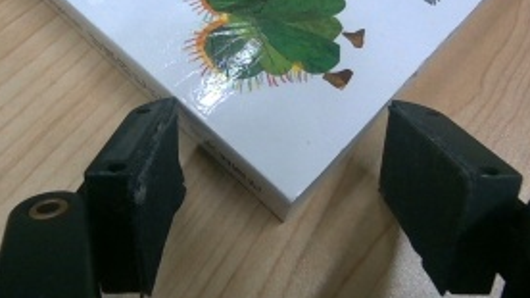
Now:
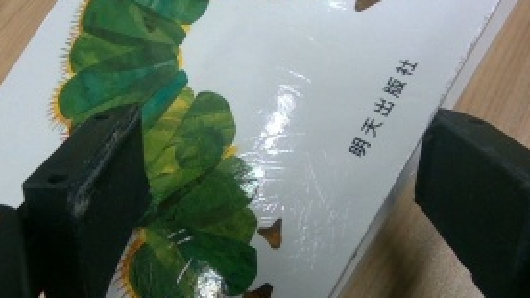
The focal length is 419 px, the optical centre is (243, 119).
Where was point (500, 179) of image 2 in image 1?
on the gripper
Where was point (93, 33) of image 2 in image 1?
out of view
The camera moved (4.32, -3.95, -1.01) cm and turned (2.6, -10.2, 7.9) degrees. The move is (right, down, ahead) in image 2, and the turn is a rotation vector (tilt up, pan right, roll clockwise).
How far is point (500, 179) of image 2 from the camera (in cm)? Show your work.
Same point in image 1: it moves with the camera, so can't triangulate
Estimated depth ≈ 6.9 cm
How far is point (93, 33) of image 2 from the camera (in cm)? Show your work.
Same point in image 1: out of view, so can't triangulate
Estimated depth ≈ 13.0 cm
